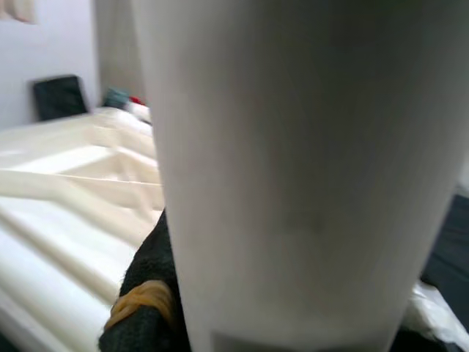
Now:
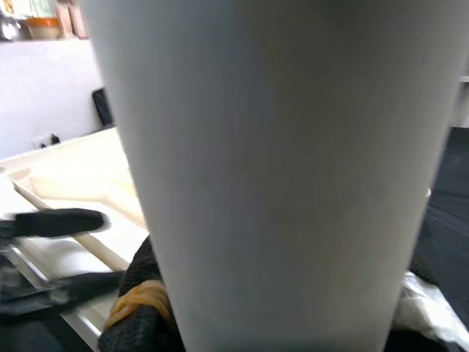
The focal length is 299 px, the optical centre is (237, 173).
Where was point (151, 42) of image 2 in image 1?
out of view
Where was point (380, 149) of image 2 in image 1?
out of view
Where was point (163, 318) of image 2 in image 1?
on the gripper
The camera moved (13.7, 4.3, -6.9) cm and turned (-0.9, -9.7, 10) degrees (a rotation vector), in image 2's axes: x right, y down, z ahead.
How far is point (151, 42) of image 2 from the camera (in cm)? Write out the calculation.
Match in image 1: out of view, so can't triangulate
Depth by eye: about 4.7 cm
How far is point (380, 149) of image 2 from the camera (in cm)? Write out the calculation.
Match in image 1: out of view, so can't triangulate
Depth by eye: about 4.9 cm
